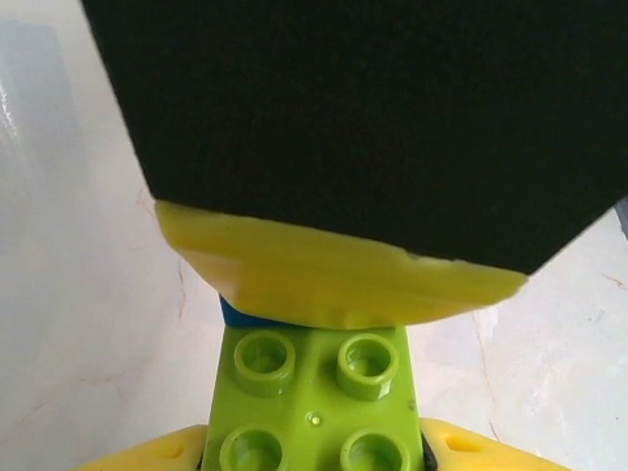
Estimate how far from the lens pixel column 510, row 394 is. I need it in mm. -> About 203 mm
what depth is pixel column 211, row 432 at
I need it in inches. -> About 2.8 in
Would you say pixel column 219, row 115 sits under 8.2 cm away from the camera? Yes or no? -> Yes
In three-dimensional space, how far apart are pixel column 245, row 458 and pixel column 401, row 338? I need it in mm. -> About 32 mm
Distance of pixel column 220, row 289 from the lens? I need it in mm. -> About 61 mm
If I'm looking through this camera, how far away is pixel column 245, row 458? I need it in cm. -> About 7.2 cm
